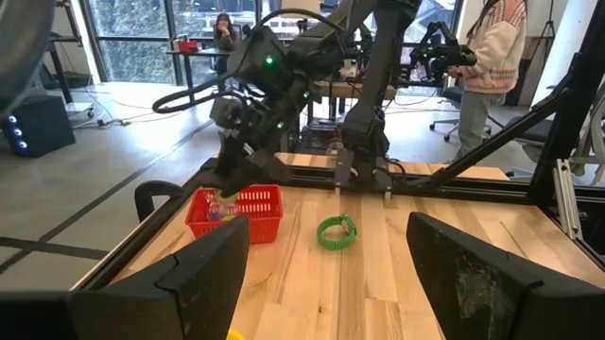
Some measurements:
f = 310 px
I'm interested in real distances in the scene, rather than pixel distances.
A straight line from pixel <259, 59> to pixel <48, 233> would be 223 centimetres long.
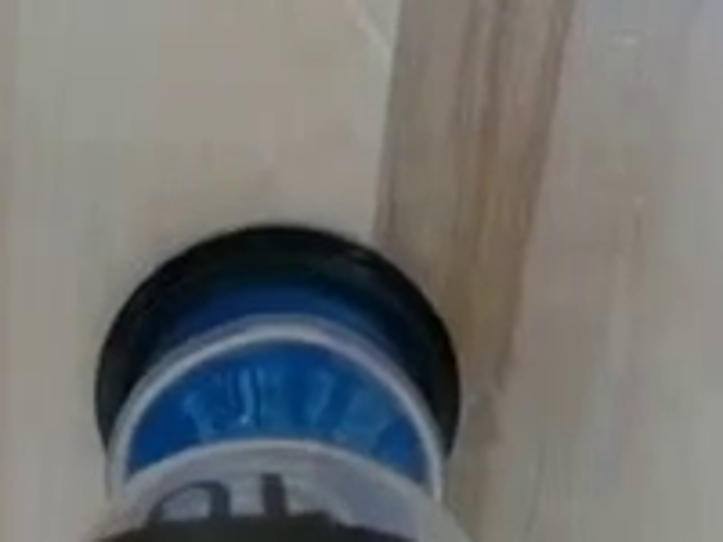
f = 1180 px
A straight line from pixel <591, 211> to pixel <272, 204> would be 4 centimetres long.
